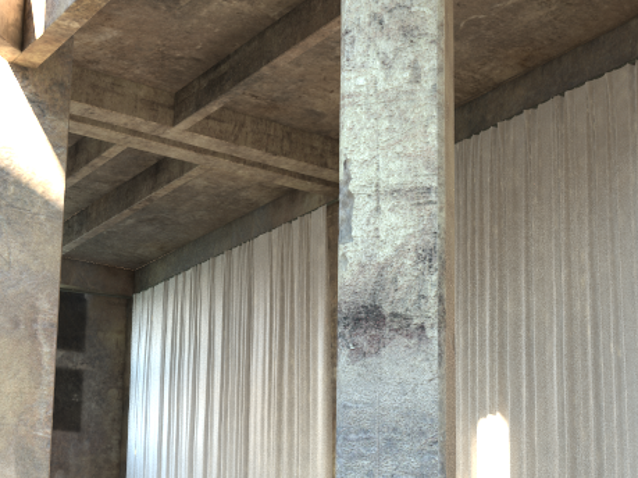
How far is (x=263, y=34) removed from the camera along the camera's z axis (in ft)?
55.2

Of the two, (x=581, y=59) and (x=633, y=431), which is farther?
(x=581, y=59)

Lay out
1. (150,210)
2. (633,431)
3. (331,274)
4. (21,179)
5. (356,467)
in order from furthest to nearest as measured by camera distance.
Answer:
(150,210) > (331,274) > (633,431) > (21,179) > (356,467)

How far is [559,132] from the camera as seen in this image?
54.5 feet

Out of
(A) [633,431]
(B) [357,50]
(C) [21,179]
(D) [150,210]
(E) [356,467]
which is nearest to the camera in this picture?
(E) [356,467]

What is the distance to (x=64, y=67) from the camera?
971cm

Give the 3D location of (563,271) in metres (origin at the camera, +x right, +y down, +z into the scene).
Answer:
(3.22, 0.42, 15.95)

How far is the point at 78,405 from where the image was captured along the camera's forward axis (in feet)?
88.3

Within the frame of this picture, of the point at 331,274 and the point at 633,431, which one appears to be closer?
the point at 633,431

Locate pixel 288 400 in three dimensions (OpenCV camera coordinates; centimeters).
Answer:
(-53, 281, 2125)

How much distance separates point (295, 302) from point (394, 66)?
58.8 ft

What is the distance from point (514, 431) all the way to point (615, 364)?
6.47 feet

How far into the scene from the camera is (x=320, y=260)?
2123 centimetres

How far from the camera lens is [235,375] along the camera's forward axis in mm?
23101

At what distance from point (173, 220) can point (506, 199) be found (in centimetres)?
918

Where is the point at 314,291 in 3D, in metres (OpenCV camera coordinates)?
(-0.06, 0.91, 21.21)

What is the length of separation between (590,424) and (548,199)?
10.7ft

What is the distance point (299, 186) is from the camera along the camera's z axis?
2100 centimetres

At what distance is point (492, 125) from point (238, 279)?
24.0ft

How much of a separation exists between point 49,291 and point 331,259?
12285 millimetres

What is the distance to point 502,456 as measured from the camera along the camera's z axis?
16.3 m

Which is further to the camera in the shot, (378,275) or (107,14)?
(107,14)

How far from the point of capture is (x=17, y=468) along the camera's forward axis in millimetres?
8699
